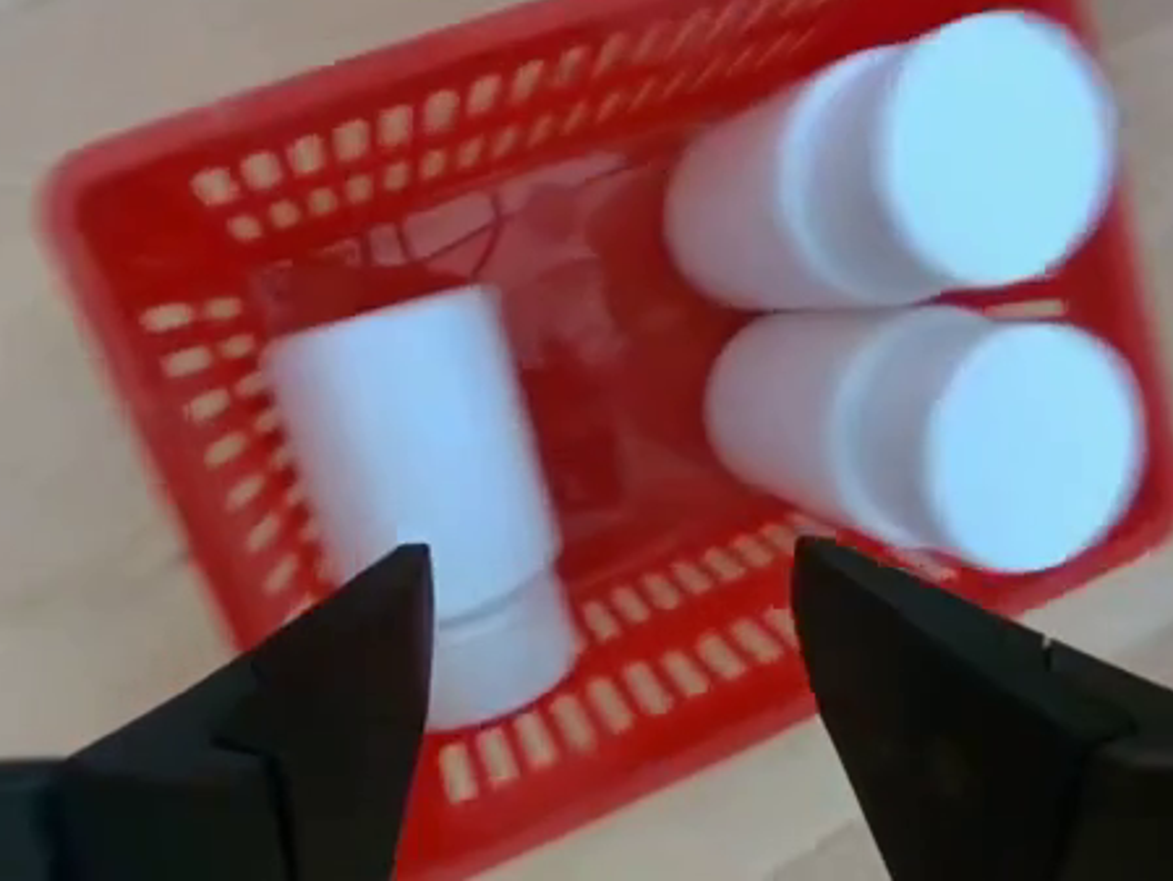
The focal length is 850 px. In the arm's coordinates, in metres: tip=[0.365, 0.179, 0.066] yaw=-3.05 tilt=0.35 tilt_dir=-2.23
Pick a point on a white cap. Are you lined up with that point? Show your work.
White cap: at (502, 662)
Where the gripper would land: (550, 521)
Offset right in the image: about -0.009 m
Offset up in the image: about -0.021 m
Image right, in the arm's axes = (cos(yaw), sin(yaw)) = (cos(-3.05), sin(-3.05)) = (-0.996, -0.091)
Image up, in the arm's axes = (-sin(yaw), cos(yaw)) = (0.091, -0.996)
Move = offset right * image right + offset up * image up = -0.009 * (-0.996, -0.091) + (-0.021) * (0.091, -0.996) = (0.007, 0.022) m
Target = tip + move = (0.365, 0.179) + (0.007, 0.022) = (0.372, 0.201) m
Length of the move = sqrt(0.007^2 + 0.022^2) = 0.023 m
Lined up (within 0.02 m)? 0.023 >= 0.02, so no
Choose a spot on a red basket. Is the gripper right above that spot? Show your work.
Red basket: at (455, 160)
Where the gripper would land: (550, 521)
Offset right in the image: about -0.012 m
Offset up in the image: about 0.060 m
Image right, in the arm's axes = (cos(yaw), sin(yaw)) = (cos(-3.05), sin(-3.05)) = (-0.996, -0.091)
Image up, in the arm's axes = (-sin(yaw), cos(yaw)) = (0.091, -0.996)
Move = offset right * image right + offset up * image up = -0.012 * (-0.996, -0.091) + 0.060 * (0.091, -0.996) = (0.017, -0.059) m
Target = tip + move = (0.365, 0.179) + (0.017, -0.059) = (0.382, 0.120) m
Length of the move = sqrt(0.017^2 + (-0.059)^2) = 0.061 m
Lined up (within 0.02 m)? 0.061 >= 0.02, so no
